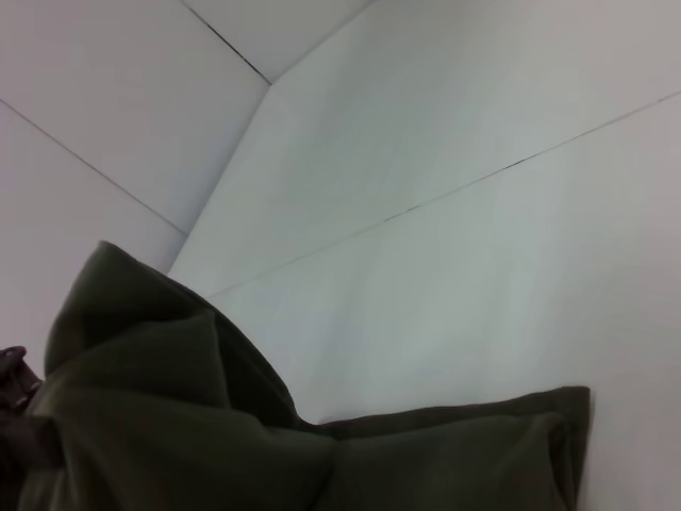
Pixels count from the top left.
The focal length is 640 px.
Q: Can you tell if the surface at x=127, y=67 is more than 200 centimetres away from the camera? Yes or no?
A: No
